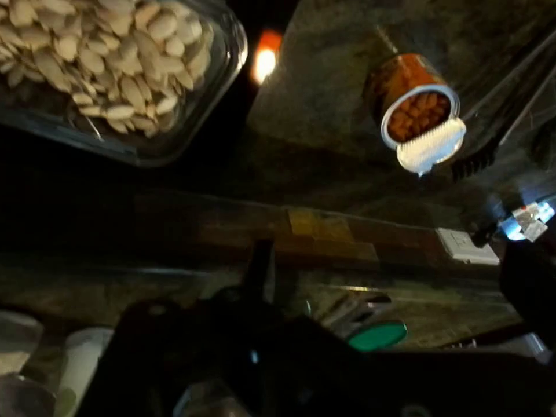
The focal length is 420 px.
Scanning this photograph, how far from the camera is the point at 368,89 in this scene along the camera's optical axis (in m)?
0.447

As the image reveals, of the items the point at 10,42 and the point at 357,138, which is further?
the point at 357,138

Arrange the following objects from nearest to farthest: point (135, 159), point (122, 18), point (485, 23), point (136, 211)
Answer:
point (122, 18), point (135, 159), point (485, 23), point (136, 211)

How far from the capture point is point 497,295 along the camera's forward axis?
0.559 metres

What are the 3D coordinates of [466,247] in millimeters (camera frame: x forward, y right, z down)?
(721, 328, 68)

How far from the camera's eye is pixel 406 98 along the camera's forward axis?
408 mm

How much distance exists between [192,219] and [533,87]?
1.420 ft

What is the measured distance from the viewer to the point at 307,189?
57.8cm

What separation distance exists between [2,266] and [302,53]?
0.309 m

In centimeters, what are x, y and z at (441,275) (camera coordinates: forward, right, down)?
(55.5, 21.8, 9.0)

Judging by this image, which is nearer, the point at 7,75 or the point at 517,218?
the point at 7,75

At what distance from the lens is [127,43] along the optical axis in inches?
11.30

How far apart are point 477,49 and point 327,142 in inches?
7.50

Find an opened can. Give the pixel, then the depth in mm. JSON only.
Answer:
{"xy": [413, 105], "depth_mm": 425}

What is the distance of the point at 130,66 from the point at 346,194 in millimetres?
371

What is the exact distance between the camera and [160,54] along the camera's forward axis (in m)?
0.293

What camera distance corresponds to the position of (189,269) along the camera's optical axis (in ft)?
1.279

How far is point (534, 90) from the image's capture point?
480mm
